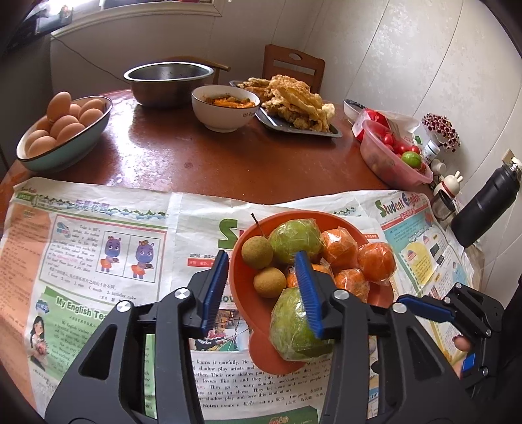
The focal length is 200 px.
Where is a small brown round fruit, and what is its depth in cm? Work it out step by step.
Pixel: (270, 281)
Endpoints: (258, 294), (281, 271)
Size in pixels = √((281 - 258)² + (294 - 271)²) = 33 px
True size ≈ 2.5 cm
Depth = focal length · true size / size in pixels = 200 · 2.5 / 33 = 15.2 cm
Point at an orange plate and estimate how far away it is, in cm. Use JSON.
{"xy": [254, 308], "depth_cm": 13.8}
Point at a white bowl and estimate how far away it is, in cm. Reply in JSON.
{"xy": [218, 118], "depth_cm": 27.6}
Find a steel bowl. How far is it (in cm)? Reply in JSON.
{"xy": [163, 84], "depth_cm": 26.5}
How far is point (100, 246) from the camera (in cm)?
14.4
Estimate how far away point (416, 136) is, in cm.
62.1
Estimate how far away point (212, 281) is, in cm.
8.7
